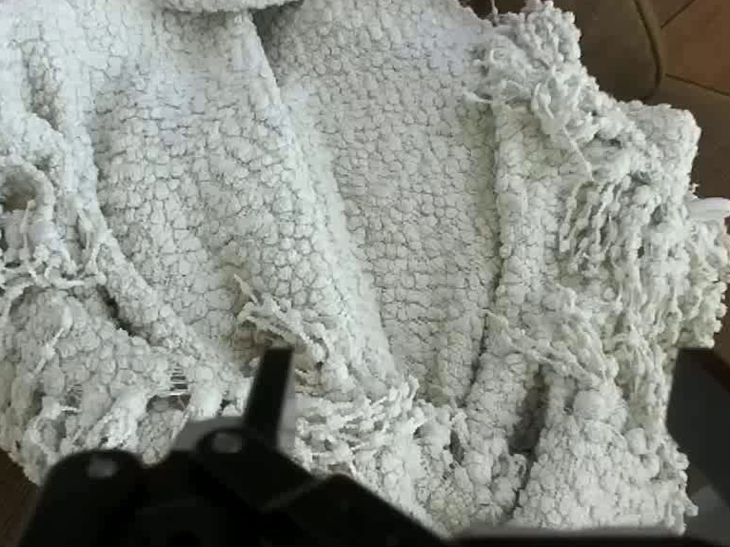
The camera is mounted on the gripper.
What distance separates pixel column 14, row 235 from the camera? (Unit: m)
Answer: 0.467 m
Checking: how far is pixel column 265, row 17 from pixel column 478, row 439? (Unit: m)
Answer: 0.461 m
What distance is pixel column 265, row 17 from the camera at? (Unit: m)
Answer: 0.691 m
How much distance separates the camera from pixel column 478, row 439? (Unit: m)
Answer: 0.465 m
